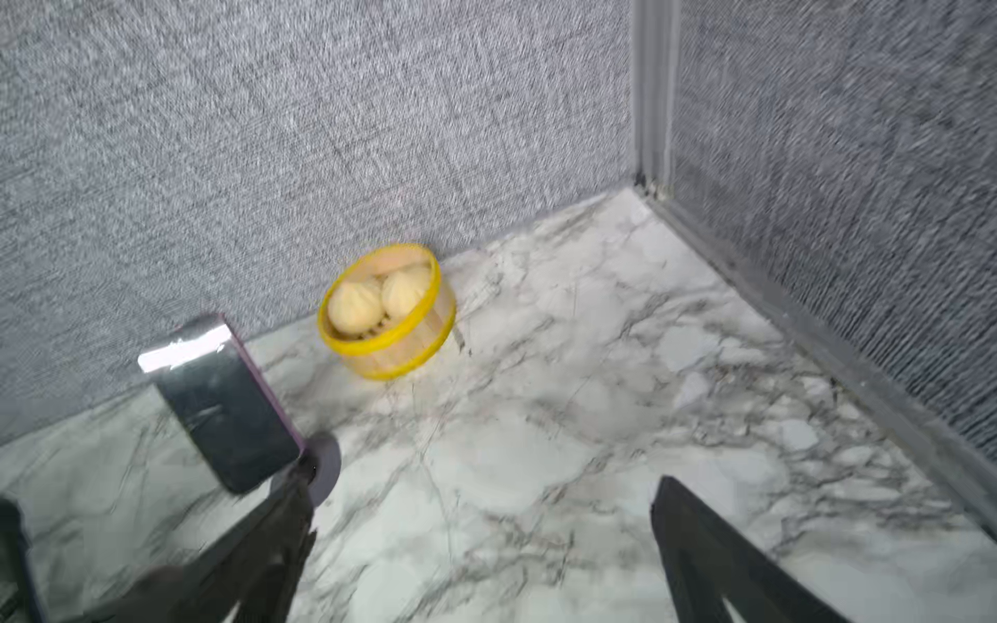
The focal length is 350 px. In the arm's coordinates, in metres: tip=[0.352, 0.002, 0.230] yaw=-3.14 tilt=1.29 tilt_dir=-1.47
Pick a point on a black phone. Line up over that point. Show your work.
Black phone: pixel (202, 370)
Where the gripper would land: (584, 619)
Gap right in the image ≈ -0.277 m
Gap up in the image ≈ 0.142 m
Image right, in the arm's axes = (cos(yaw), sin(yaw)) = (cos(-3.14), sin(-3.14)) = (-1.000, -0.002)
Image up, in the arm's axes = (-sin(yaw), cos(yaw)) = (0.002, -1.000)
Move = gap right × image right + gap up × image up = -0.277 × (-1.000, -0.002) + 0.142 × (0.002, -1.000) = (0.277, -0.141) m
New position = tip + move = (0.352, 0.002) + (0.277, -0.141) = (0.629, -0.139) m
Distance to move = √(0.277² + (-0.141)²) = 0.311 m
Lined up to begin with (within 0.02 m)? 0.311 ≥ 0.02, so no
